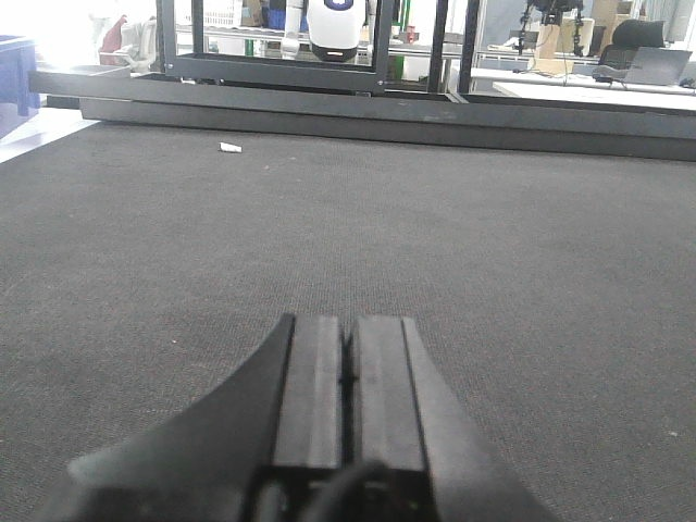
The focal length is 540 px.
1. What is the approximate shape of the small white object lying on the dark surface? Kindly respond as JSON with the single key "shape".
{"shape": "rectangular"}
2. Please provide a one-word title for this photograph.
Workspace
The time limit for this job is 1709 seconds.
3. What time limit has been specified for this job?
1709 seconds
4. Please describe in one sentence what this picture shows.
A gripper's closed jaws extend over a mostly empty dark grey surface bordered by a dark rail, with a cluttered indoor workspace beyond it.
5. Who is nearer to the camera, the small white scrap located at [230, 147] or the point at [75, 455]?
point at [75, 455]
